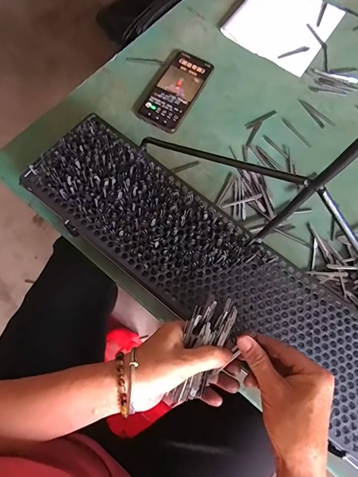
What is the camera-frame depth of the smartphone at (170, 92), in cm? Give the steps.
Edge pixels: (197, 57), (154, 126)
Physical size across the view ~ 14.2 cm
Apparent size = sqrt((197 - 154)**2 + (126 - 57)**2) = 81 px
Focal length ~ 320 px
Depth = focal length * physical size / apparent size = 320 * 14.2 / 81 = 56.1 cm
